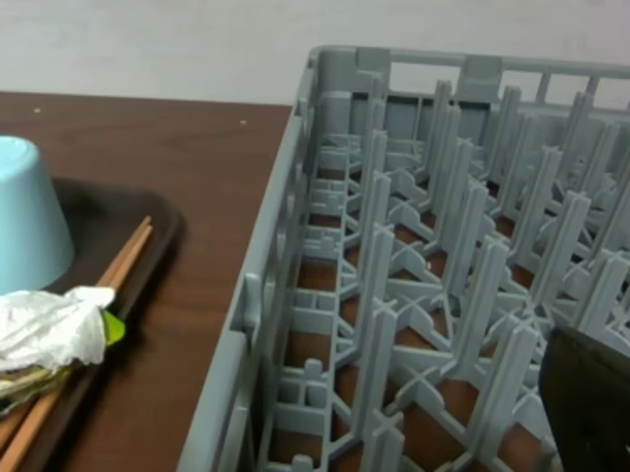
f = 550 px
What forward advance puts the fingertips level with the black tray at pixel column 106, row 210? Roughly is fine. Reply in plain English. The along-axis distance from the fingertips to the black tray at pixel column 106, row 210 works out to 30 centimeters.
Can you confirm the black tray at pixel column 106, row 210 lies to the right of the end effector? no
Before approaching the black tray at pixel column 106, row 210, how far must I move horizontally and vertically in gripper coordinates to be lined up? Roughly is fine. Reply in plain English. In the gripper frame, pointing the fingers straight at the black tray at pixel column 106, row 210 calls for a shift of 12 centimeters to the left and 13 centimeters down.
